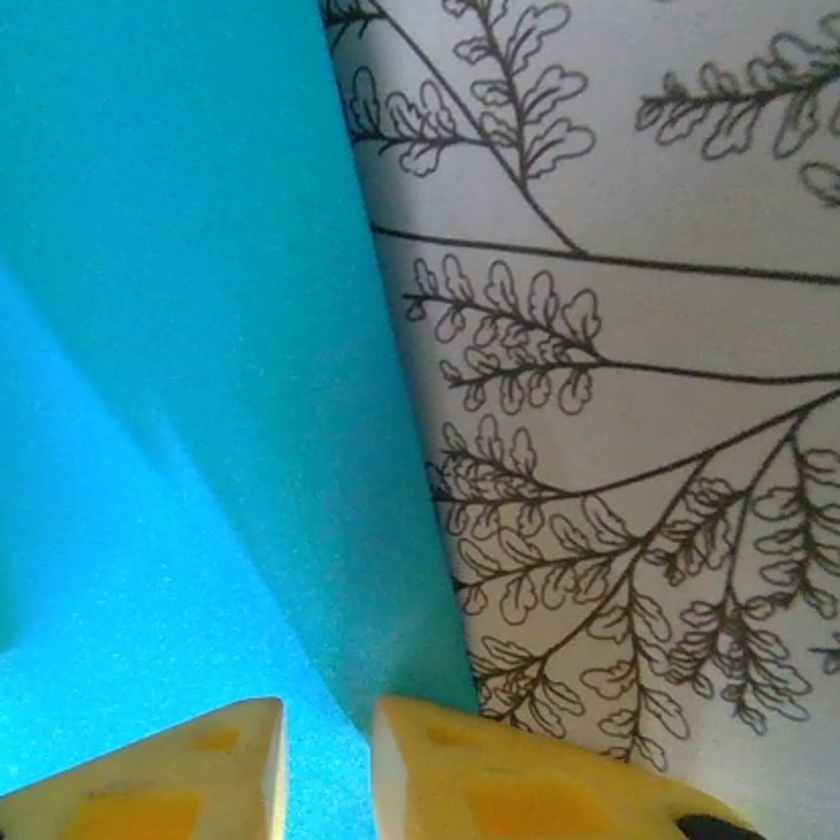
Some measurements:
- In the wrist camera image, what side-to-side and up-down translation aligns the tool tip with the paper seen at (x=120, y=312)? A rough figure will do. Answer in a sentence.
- Shift it 3 cm left and 4 cm up.
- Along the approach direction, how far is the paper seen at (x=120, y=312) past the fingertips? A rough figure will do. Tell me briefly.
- Something like 3 cm.
